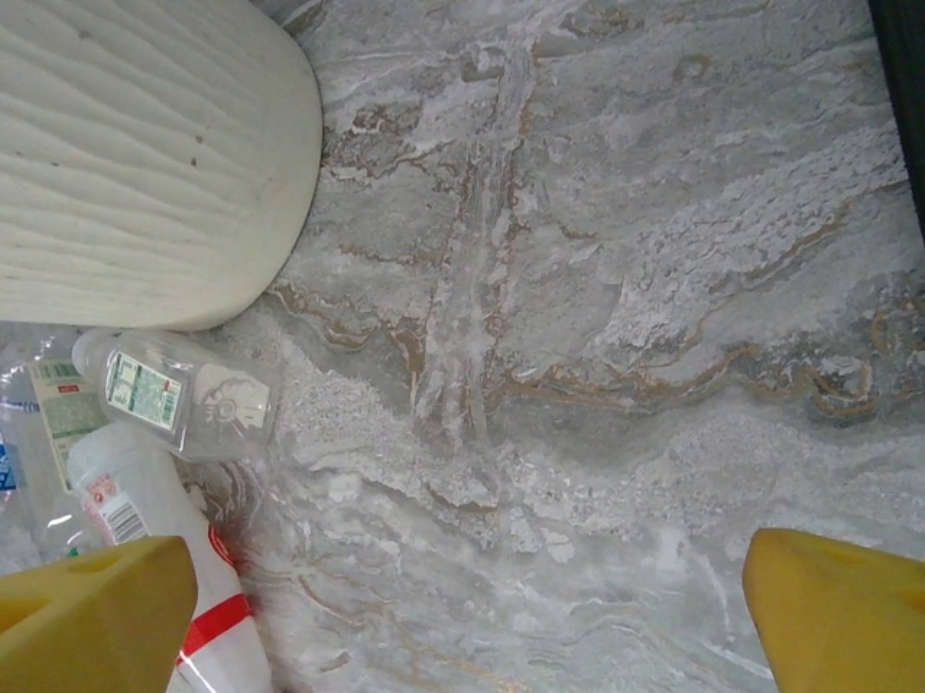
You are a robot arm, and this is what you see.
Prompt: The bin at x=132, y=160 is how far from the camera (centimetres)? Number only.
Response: 25.8

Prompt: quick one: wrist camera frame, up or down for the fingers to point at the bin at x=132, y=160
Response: up

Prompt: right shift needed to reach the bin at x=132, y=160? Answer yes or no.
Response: No.

